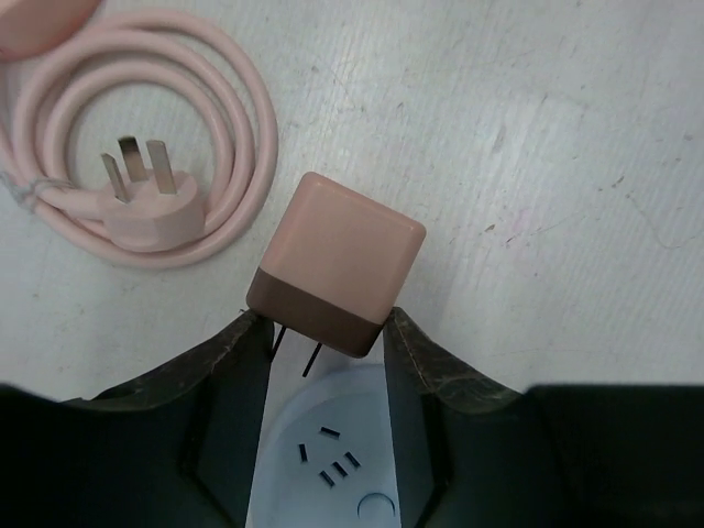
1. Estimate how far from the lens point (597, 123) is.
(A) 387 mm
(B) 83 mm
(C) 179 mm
C
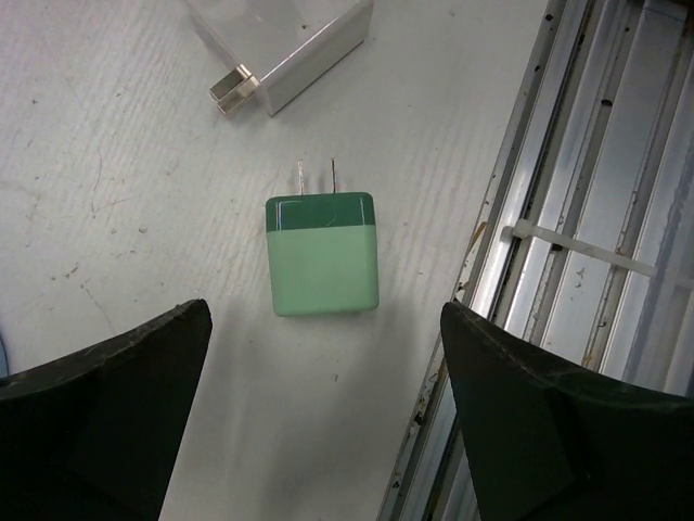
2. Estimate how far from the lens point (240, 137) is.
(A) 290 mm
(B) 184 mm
B
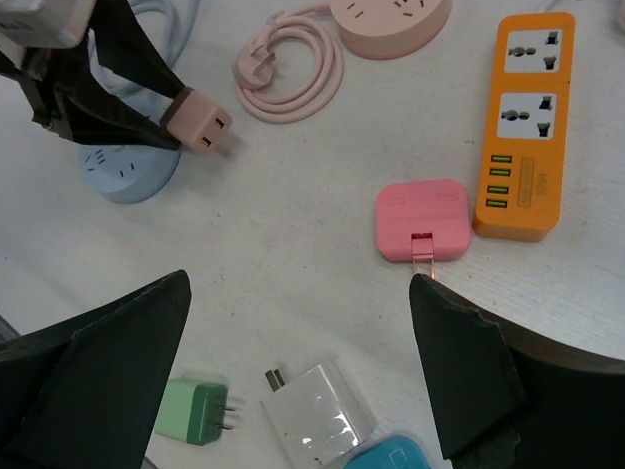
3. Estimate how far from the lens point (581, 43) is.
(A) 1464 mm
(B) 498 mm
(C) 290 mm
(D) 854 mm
C
